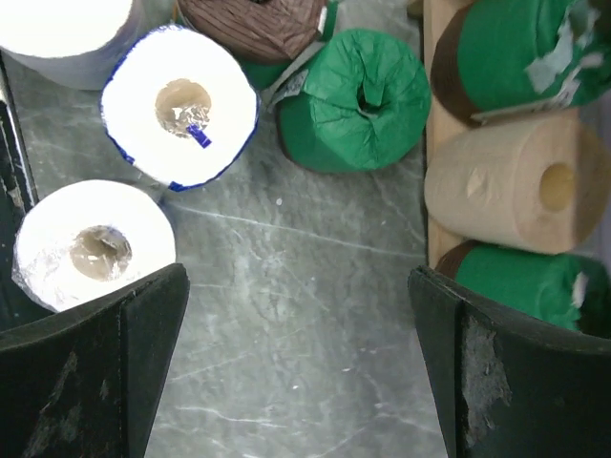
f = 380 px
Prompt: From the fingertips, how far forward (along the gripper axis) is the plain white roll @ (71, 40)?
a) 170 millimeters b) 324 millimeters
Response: a

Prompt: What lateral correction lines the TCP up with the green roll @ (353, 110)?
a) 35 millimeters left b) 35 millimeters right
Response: b

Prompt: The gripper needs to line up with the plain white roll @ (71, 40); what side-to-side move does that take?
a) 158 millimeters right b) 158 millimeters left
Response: b

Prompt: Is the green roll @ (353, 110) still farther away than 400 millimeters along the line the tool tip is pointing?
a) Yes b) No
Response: b

